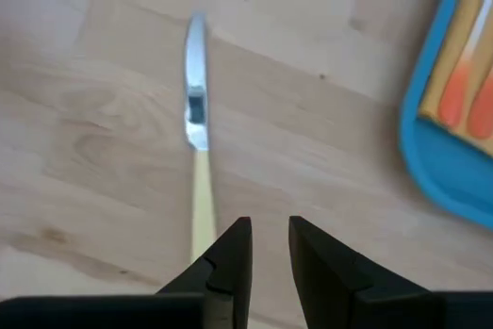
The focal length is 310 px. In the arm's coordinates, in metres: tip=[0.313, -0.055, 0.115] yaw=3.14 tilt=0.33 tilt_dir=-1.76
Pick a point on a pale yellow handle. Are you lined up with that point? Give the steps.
Pale yellow handle: pixel (204, 192)
Going straight down, the gripper lands at: (241, 193)
Gap right in the picture: about -0.029 m
Gap up in the picture: about 0.001 m
Picture right, in the arm's axes = (cos(yaw), sin(yaw)) = (cos(3.14), sin(3.14)) = (-1.000, 0.002)
Picture up, in the arm's axes = (-sin(yaw), cos(yaw)) = (-0.002, -1.000)
Move = gap right * picture right + gap up * picture up = -0.029 * (-1.000, 0.002) + 0.001 * (-0.002, -1.000) = (0.029, -0.001) m
Target = tip + move = (0.313, -0.055) + (0.029, -0.001) = (0.342, -0.056) m
Length of the move = sqrt(0.029^2 + (-0.001)^2) = 0.029 m
Lined up (within 0.02 m)? 0.029 >= 0.02, so no
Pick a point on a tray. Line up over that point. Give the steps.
Tray: pixel (449, 184)
Going straight down, the gripper lands at: (241, 193)
Gap right in the picture: about 0.169 m
Gap up in the picture: about 0.006 m
Picture right, in the arm's axes = (cos(yaw), sin(yaw)) = (cos(3.14), sin(3.14)) = (-1.000, 0.002)
Picture up, in the arm's axes = (-sin(yaw), cos(yaw)) = (-0.002, -1.000)
Move = gap right * picture right + gap up * picture up = 0.169 * (-1.000, 0.002) + 0.006 * (-0.002, -1.000) = (-0.169, -0.006) m
Target = tip + move = (0.313, -0.055) + (-0.169, -0.006) = (0.144, -0.061) m
Length of the move = sqrt((-0.169)^2 + (-0.006)^2) = 0.169 m
Lined up before moving (within 0.02 m)? 0.169 >= 0.02, so no
